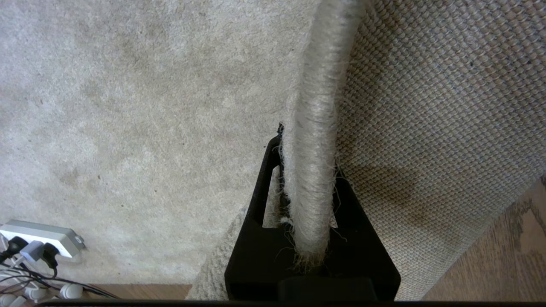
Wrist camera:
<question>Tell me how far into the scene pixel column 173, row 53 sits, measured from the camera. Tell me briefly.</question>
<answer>Approximately 25.7 cm.</answer>
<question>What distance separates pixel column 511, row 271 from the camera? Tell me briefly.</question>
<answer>Estimated at 32.6 cm.</answer>
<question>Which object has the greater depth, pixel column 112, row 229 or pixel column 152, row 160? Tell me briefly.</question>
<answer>Pixel column 112, row 229 is further away.</answer>
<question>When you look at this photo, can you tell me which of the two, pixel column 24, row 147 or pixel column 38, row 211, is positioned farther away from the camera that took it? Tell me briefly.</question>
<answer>Pixel column 38, row 211 is deeper.</answer>
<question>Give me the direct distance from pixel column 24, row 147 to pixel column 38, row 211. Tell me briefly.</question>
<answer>That's roughly 16.8 cm.</answer>
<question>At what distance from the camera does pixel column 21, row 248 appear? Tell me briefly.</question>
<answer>54.7 cm, roughly.</answer>
